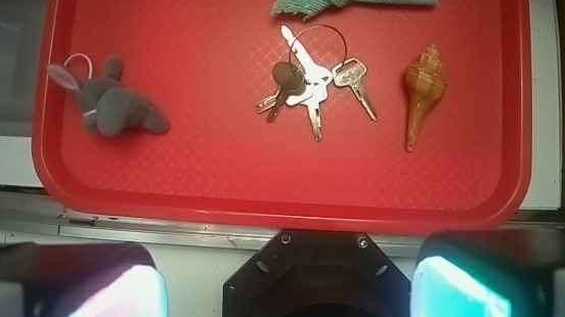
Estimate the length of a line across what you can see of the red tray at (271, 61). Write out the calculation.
True span ≈ 40.9 cm
Edges: (41, 61), (529, 61)
Span in the image = 529 − 41 = 488 px
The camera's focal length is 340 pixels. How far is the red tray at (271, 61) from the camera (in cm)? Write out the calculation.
Depth = focal length × true span / span in the image = 340 × 40.9 / 488 = 28.5 cm
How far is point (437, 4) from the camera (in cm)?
28.2
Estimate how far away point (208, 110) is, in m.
0.28
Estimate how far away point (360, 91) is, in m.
0.28
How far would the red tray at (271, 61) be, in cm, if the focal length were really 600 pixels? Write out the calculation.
Depth = focal length × true span / span in the image = 600 × 40.9 / 488 = 50.3 cm
